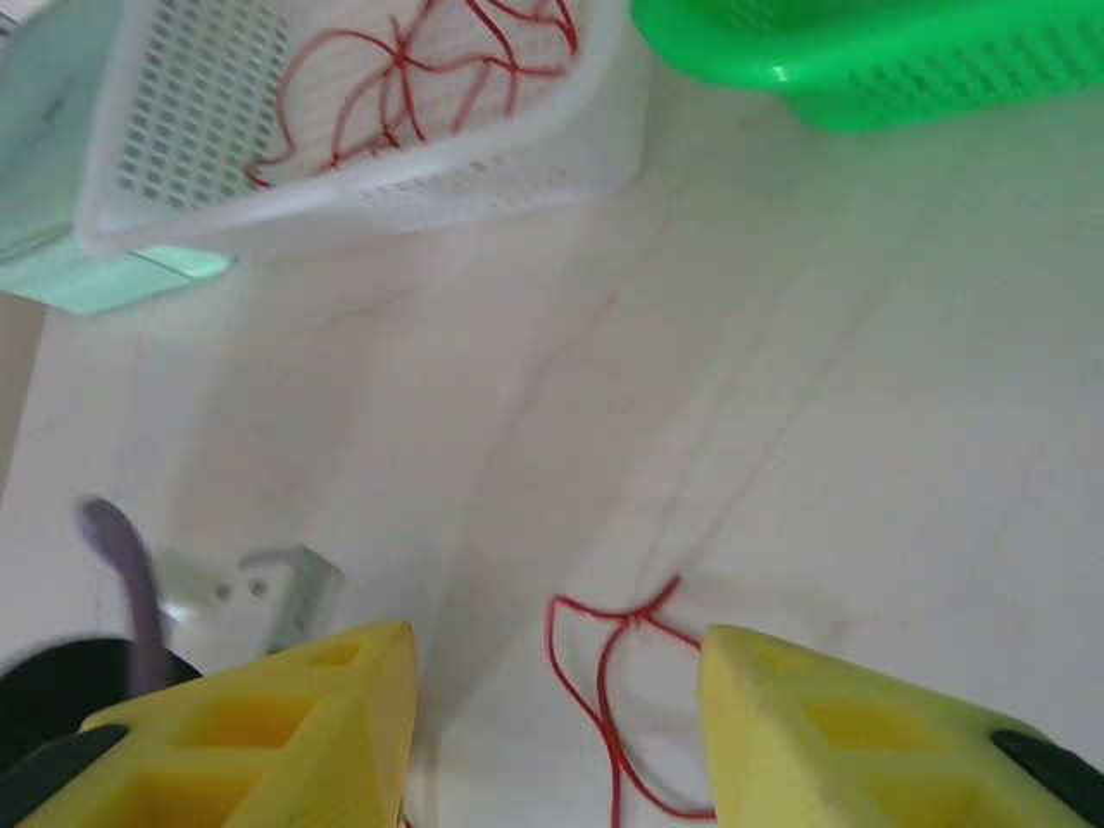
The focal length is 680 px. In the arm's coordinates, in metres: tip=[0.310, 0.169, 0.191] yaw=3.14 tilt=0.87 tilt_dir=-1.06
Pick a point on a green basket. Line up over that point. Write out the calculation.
Green basket: pixel (859, 64)
Where the gripper would land: (806, 621)
Gap right in the picture: about 0.045 m
Gap up in the picture: about 0.149 m
Picture right, in the arm's axes = (cos(yaw), sin(yaw)) = (cos(3.14), sin(3.14)) = (-1.000, 0.002)
Picture up, in the arm's axes = (-sin(yaw), cos(yaw)) = (-0.002, -1.000)
Move = gap right * picture right + gap up * picture up = 0.045 * (-1.000, 0.002) + 0.149 * (-0.002, -1.000) = (-0.045, -0.149) m
Goal = tip + move = (0.310, 0.169) + (-0.045, -0.149) = (0.265, 0.020) m
Distance to move = sqrt((-0.045)^2 + (-0.149)^2) = 0.156 m
Lined up already (within 0.02 m)? 0.156 >= 0.02, so no
